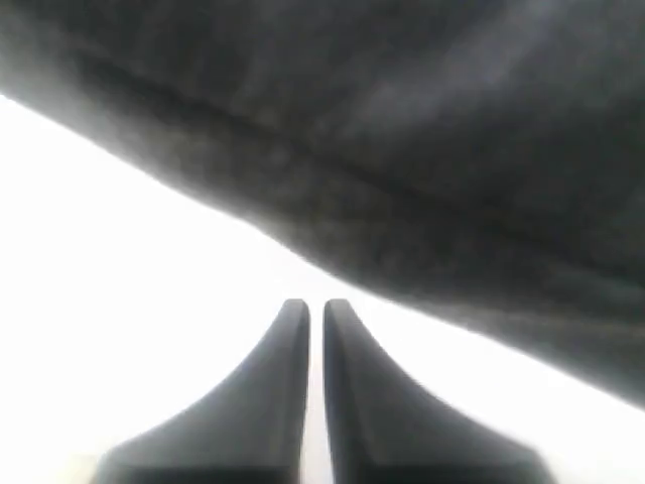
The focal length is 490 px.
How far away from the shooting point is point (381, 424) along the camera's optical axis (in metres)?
0.065

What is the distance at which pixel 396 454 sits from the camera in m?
0.056

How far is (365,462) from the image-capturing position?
0.173 feet

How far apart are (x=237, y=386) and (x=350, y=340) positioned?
2.7 cm

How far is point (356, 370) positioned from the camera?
83mm

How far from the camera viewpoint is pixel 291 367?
0.085 meters

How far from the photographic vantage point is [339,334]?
0.323ft

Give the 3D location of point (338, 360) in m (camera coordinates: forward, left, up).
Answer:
(0.086, -0.003, -0.024)

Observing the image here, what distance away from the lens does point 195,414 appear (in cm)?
6.7

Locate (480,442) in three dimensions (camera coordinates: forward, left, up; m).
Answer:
(0.059, -0.019, -0.026)

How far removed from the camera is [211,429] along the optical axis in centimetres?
6.2

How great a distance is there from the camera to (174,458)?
0.174 feet

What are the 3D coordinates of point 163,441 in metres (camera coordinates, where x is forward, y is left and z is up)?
(0.059, 0.019, -0.026)

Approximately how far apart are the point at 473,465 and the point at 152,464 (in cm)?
3.4
